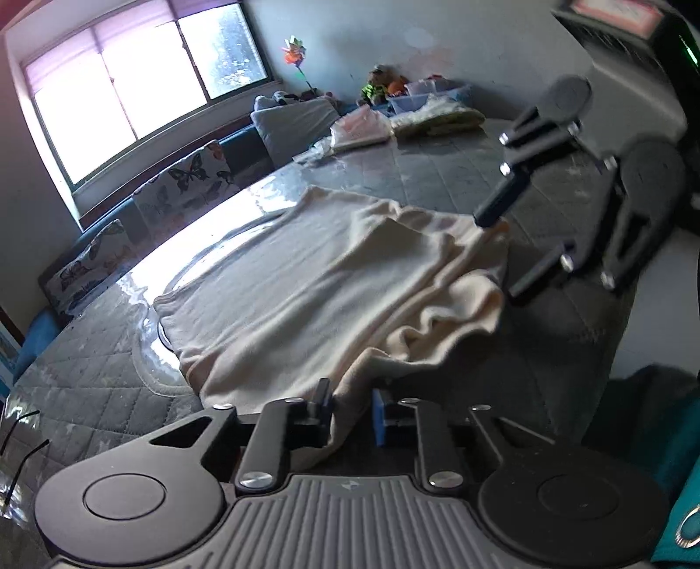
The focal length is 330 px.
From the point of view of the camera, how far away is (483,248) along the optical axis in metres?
0.23

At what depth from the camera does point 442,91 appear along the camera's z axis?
1430 mm

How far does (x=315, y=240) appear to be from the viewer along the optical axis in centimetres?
36.0

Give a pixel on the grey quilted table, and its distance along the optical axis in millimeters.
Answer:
(438, 166), 425 millimeters

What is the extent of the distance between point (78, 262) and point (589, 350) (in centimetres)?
200.8

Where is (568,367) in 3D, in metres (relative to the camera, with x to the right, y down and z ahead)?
(0.127, 0.035, 0.159)

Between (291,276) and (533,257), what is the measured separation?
223mm

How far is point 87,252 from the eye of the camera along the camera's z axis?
1316 mm

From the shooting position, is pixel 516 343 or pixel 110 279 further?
pixel 110 279

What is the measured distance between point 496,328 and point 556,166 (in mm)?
302

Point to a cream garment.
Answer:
(306, 272)

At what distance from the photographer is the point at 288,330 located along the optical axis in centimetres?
22.8

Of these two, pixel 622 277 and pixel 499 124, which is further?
pixel 499 124

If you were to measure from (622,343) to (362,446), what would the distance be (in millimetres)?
177

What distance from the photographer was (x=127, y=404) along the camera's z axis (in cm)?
24.8

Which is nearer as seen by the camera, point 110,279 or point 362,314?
point 362,314

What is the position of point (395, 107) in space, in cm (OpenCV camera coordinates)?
(24.6, -114.9, 160.0)

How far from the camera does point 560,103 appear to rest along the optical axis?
0.492 ft

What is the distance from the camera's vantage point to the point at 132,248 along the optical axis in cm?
149.4
